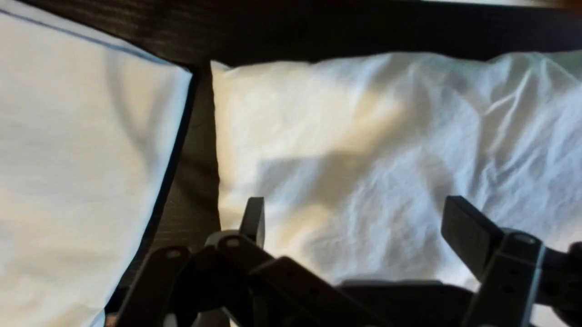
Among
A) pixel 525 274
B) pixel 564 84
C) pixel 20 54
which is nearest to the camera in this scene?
pixel 525 274

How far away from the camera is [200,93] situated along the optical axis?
20.1 centimetres

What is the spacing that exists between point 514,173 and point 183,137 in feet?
0.70

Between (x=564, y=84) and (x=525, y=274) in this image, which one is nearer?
(x=525, y=274)

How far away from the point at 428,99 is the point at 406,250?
10.1 centimetres

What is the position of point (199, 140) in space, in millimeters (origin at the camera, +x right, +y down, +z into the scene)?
(-57, -15, 205)

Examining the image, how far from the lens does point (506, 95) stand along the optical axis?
201mm

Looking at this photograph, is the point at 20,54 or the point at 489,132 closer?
the point at 20,54

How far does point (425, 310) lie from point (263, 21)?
6.97 inches

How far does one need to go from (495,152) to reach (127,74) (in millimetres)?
227

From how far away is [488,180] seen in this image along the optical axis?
0.723 ft

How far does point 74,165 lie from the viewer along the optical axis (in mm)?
186

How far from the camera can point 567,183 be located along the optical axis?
0.749 ft

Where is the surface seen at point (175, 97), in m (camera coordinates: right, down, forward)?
(-0.068, -0.040, 0.194)

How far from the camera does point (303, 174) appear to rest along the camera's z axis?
0.21 meters

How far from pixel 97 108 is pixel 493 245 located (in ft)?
0.66

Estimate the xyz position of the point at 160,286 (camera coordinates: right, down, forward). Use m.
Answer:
(-0.036, 0.033, 0.092)

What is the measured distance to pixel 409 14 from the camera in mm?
211

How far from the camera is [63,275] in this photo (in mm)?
191

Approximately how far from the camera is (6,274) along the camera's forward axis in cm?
18.5

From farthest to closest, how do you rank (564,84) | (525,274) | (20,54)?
(564,84) > (20,54) > (525,274)

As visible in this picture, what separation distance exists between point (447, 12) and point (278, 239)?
0.595 feet
